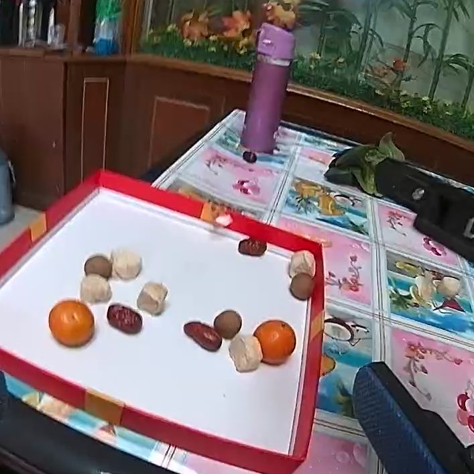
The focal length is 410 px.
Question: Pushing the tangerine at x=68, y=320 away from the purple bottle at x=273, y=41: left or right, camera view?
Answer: left

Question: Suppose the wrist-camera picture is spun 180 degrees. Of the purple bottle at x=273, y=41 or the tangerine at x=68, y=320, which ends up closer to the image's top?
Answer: the tangerine

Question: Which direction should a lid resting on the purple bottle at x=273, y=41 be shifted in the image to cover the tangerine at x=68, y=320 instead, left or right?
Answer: left

